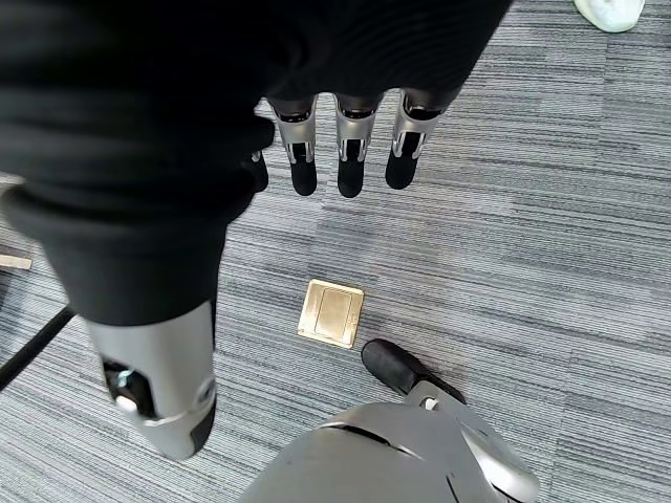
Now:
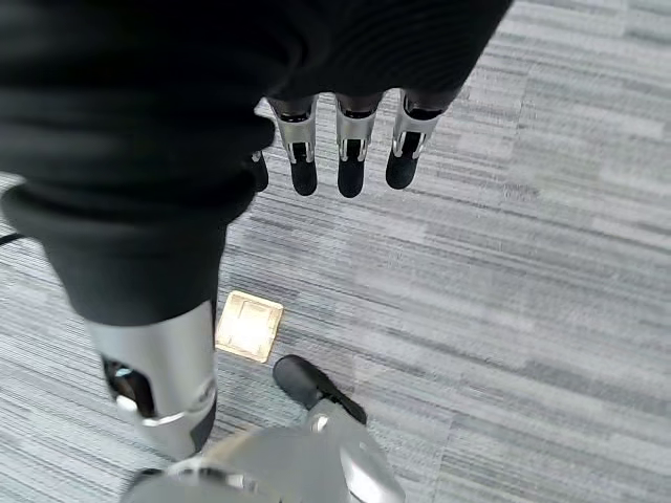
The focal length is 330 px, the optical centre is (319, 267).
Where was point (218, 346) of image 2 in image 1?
[303, 334]
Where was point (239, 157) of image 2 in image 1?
on the gripper
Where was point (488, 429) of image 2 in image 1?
[607, 410]
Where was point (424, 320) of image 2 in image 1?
[520, 295]
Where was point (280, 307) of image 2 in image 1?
[361, 293]
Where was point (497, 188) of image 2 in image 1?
[590, 147]
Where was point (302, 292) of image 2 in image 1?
[382, 277]
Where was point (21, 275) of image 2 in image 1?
hidden
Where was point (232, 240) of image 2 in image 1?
[305, 231]
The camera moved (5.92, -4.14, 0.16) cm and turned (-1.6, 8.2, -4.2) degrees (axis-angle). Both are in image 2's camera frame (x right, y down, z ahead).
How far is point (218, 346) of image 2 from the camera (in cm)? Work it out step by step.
In image 1: (303, 334)
Lens distortion: small
Corrected for the turn = (303, 334) rotated by (1.6, -8.2, 4.2) degrees = (251, 322)
Disparity in x = 251 − 218 = 33 px
Pixels from centre = 251 − 319 = -68 px
Depth = (focal length × move right − pixels from centre × move ahead) ÷ disparity = (330 × 5.92 − (-68) × 0.16) ÷ 33 = (1953.6 − (-10.88)) ÷ 33 = 1964.48 ÷ 33 = 59.5 cm
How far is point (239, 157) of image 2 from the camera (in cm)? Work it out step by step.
In image 1: it moves with the camera, so can't triangulate
Estimated depth ≈ 5.6 cm
